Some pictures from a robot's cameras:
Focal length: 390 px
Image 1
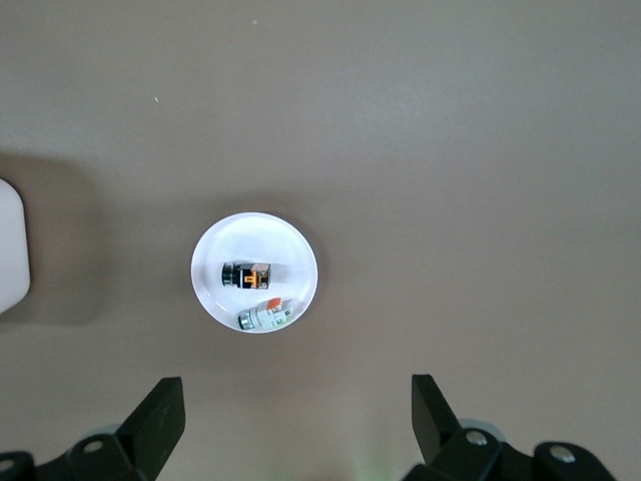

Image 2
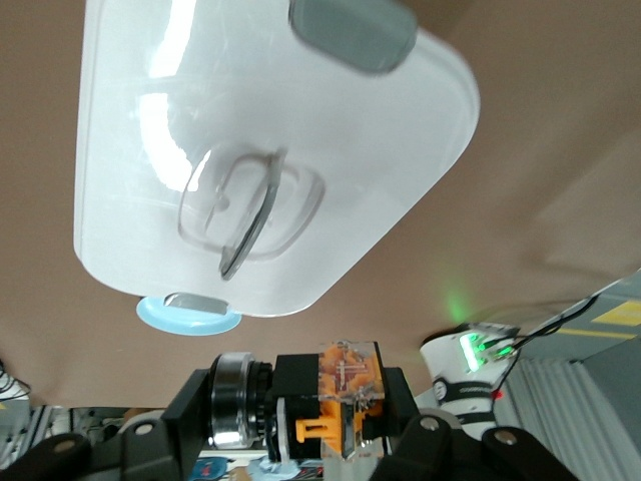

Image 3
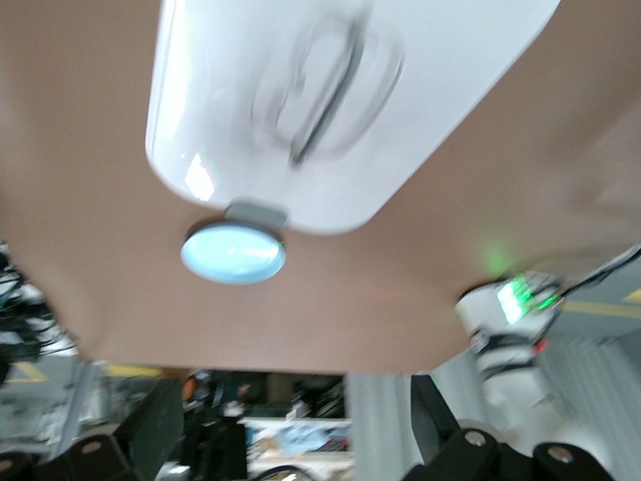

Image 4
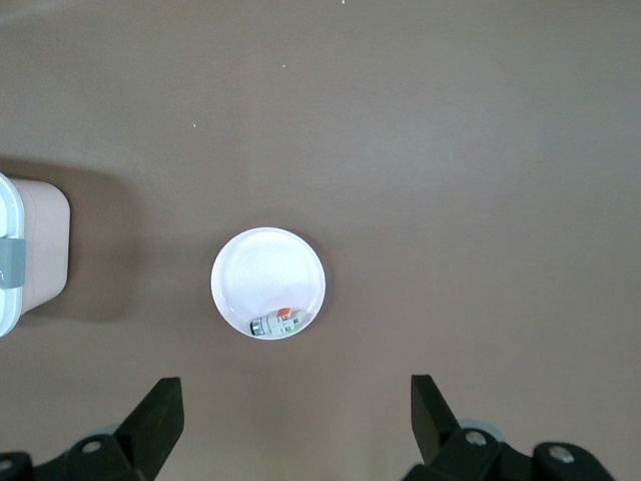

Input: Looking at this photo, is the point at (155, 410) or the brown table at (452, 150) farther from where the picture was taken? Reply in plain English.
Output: The brown table at (452, 150) sits farther back.
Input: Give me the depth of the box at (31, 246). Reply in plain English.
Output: I'd estimate 21 inches.
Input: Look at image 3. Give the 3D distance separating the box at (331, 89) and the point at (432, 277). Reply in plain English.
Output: approx 25 inches
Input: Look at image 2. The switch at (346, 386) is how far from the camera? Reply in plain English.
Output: Close to 5 inches.
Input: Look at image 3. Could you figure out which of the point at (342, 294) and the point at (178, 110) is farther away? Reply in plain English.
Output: The point at (342, 294) is deeper.
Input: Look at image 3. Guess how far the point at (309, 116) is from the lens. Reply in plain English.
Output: 13 inches from the camera.
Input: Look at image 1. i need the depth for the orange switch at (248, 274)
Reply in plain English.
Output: The depth is 21 inches.
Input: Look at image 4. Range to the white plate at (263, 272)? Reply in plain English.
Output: The camera is 25 inches from the white plate at (263, 272).
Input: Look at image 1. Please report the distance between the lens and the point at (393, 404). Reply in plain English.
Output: 25 inches from the camera.
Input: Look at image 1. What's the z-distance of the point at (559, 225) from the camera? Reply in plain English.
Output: Around 22 inches.
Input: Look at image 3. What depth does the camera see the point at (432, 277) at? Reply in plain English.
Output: It's 34 inches away.
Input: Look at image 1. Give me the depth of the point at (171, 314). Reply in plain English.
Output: Depth: 24 inches.
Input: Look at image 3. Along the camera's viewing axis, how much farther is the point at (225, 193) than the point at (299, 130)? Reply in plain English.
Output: It's 2 inches deeper.
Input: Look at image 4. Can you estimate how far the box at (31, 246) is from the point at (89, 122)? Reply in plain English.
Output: It's about 9 inches.
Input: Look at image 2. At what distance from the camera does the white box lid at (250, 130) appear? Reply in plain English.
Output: 10 inches.
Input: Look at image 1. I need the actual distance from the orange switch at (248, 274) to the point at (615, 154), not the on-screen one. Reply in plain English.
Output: The distance is about 21 inches.
